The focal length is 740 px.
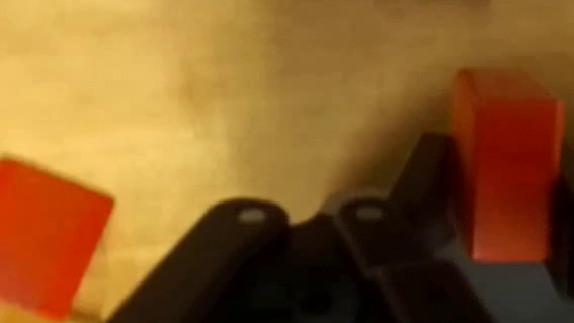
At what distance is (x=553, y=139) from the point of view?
148mm

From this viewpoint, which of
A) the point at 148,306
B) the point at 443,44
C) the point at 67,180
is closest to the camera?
the point at 148,306

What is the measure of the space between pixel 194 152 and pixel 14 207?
5.9cm

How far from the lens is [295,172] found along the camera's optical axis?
26.2cm

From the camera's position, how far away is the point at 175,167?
10.24 inches

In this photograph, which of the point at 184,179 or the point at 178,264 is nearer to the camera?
the point at 178,264

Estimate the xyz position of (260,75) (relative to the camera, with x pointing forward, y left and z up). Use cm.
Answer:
(24.1, 0.8, 2.8)

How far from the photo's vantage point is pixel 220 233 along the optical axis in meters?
0.123

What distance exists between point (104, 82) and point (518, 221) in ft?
0.479

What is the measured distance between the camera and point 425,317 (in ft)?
0.303

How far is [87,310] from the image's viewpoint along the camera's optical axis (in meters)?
0.293

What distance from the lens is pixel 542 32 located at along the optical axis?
9.19 inches

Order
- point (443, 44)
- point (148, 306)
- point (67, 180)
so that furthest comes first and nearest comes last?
point (67, 180) > point (443, 44) > point (148, 306)

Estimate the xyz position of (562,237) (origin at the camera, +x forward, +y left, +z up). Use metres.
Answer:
(0.133, -0.050, -0.014)

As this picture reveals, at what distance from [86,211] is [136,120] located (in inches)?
1.42

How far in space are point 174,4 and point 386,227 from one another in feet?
0.435

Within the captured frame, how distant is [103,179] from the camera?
262 millimetres

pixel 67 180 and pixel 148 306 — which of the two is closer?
pixel 148 306

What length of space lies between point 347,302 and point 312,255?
0.034 feet

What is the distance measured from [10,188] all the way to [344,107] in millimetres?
111

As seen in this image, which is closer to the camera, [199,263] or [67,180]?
[199,263]

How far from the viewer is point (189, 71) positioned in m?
0.241

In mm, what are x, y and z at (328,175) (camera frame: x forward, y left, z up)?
(262, -15, -5)
